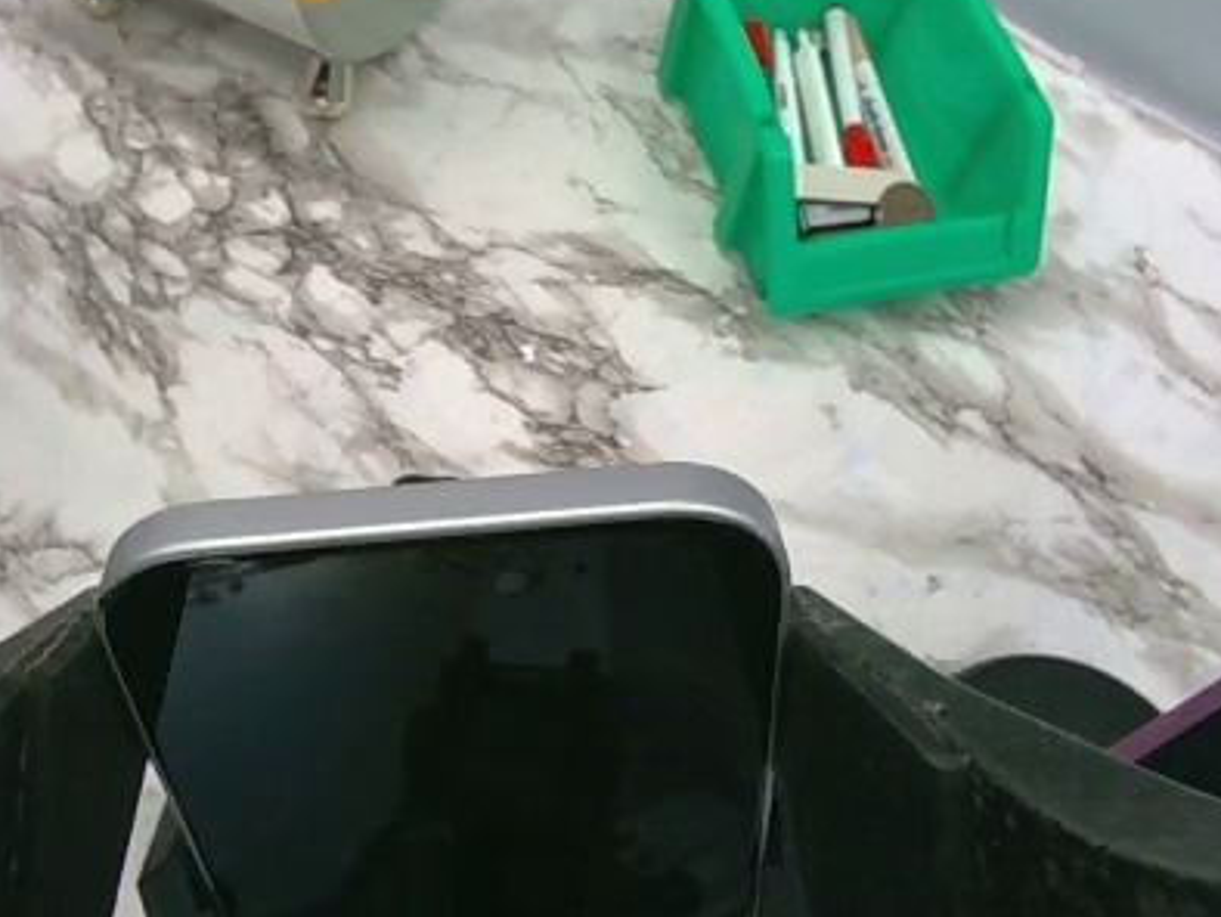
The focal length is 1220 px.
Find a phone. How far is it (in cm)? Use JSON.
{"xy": [450, 714], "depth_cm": 13.8}
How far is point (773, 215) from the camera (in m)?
0.470
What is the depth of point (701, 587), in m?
0.129
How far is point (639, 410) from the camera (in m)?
0.497
